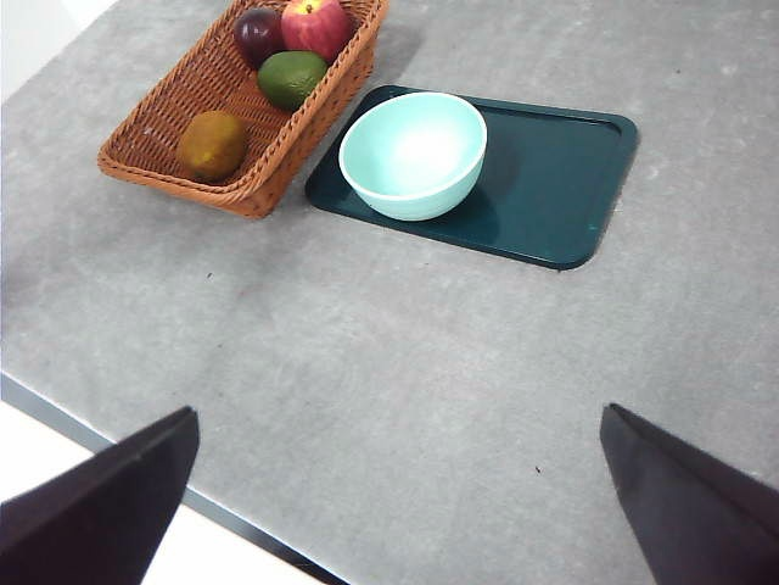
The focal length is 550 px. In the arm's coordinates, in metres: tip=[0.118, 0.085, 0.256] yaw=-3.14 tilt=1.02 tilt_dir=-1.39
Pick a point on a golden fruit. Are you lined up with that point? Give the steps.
Golden fruit: at (213, 144)
Spot straight below the gripper: below the picture
Gap right in the picture: about -0.223 m
Gap up in the picture: about 0.353 m
Picture right, in the arm's axes = (cos(yaw), sin(yaw)) = (cos(-3.14), sin(-3.14)) = (-1.000, -0.002)
Picture up, in the arm's axes = (-sin(yaw), cos(yaw)) = (0.002, -1.000)
Move = gap right * picture right + gap up * picture up = -0.223 * (-1.000, -0.002) + 0.353 * (0.002, -1.000) = (0.224, -0.353) m
New position = tip + move = (0.118, 0.085) + (0.224, -0.353) = (0.342, -0.268) m
Length of the move = sqrt(0.224^2 + (-0.353)^2) = 0.418 m
Lined up (within 0.02 m)? 0.418 >= 0.02, so no
